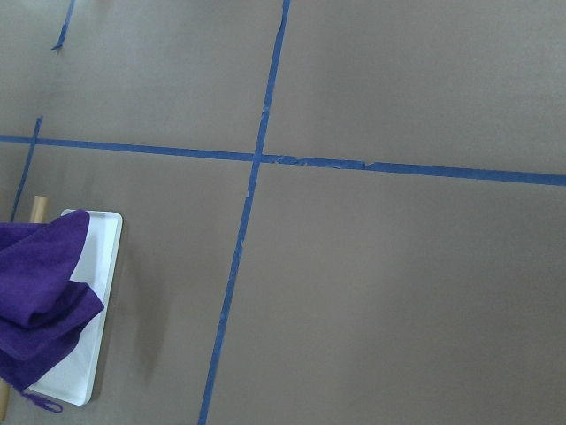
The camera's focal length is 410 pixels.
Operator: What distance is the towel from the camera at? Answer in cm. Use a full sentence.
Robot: The towel appears at a camera distance of 42.8 cm.
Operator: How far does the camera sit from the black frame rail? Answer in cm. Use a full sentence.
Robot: I can't tell, because I don't see any black frame rail.
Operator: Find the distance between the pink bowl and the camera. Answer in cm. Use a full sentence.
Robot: I'd need a view that shows the pink bowl, and this one doesn't.
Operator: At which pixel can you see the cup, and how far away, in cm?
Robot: I'd need a view that shows the cup, and this one doesn't.
